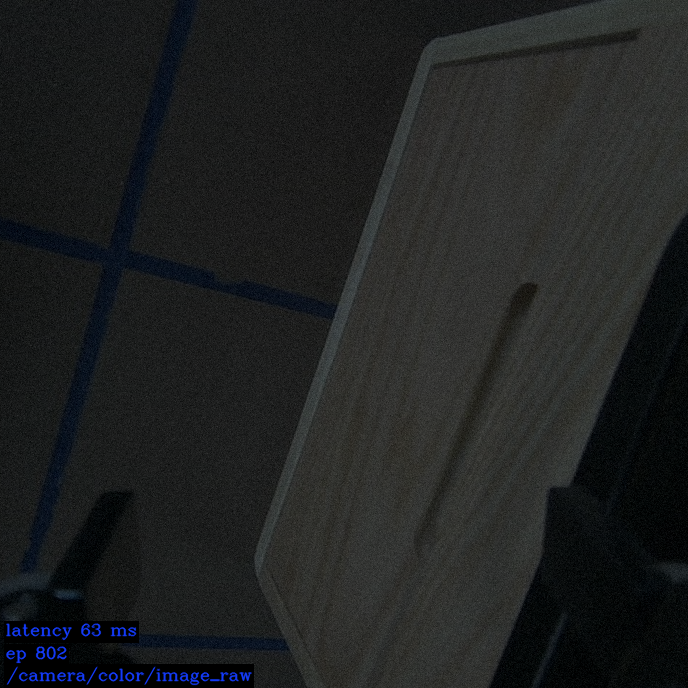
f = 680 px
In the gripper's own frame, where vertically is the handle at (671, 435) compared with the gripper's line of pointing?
1.9 centimeters up
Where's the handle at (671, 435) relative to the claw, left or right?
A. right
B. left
A.
